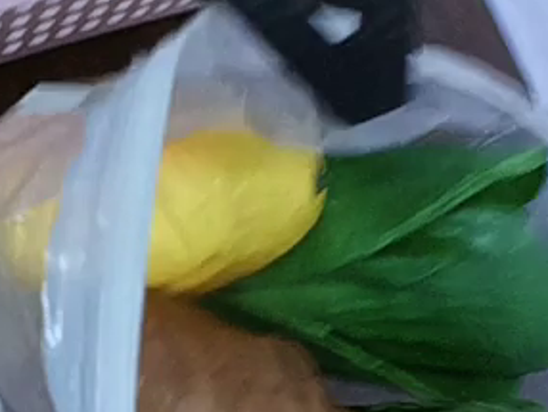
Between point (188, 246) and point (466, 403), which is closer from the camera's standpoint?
point (188, 246)

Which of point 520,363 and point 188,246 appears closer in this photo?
point 188,246

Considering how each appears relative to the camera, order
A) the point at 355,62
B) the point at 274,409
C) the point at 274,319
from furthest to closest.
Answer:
1. the point at 274,319
2. the point at 274,409
3. the point at 355,62

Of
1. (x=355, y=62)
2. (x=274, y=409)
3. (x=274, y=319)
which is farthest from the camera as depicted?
(x=274, y=319)

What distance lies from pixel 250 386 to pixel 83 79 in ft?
0.813

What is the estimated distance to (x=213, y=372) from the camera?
13.3 cm

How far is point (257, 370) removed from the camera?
0.140 metres

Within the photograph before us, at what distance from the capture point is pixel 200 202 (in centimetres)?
13.7

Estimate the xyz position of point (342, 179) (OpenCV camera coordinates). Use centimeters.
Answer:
(1.7, -0.7, 16.0)

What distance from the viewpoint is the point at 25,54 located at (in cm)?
32.4

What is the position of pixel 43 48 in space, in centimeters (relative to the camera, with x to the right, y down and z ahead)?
(-12.0, -8.5, 32.3)

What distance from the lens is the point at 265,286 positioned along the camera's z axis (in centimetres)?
15.9

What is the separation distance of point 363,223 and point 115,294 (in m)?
0.076

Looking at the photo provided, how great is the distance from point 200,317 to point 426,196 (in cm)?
5.9

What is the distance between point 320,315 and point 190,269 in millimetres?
37

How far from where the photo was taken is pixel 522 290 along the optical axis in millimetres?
157

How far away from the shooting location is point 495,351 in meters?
0.160

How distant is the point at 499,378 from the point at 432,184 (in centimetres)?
6.0

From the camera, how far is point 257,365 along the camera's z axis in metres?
0.141

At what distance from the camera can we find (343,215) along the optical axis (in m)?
0.156

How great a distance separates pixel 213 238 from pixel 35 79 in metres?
0.229

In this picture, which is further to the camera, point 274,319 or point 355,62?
point 274,319

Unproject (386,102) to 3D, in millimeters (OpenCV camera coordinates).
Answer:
(21, -19, 120)
